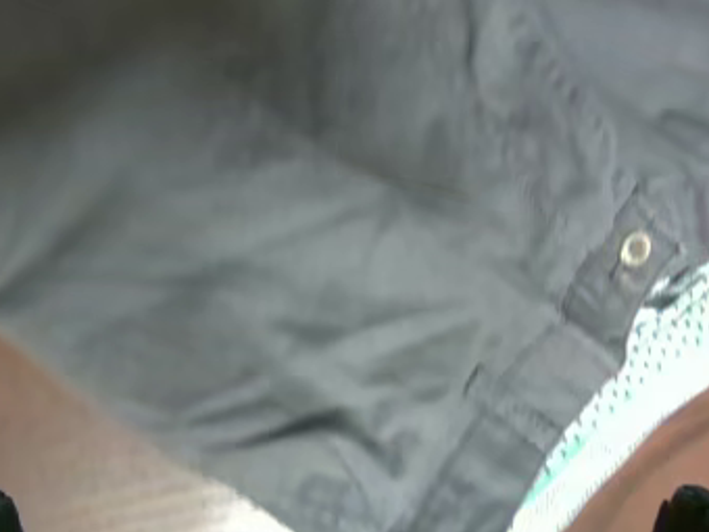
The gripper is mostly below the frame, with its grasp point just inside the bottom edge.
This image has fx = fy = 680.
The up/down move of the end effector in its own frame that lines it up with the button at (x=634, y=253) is 4.6 centimetres down.
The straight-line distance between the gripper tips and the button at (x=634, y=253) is 24.4 centimetres.
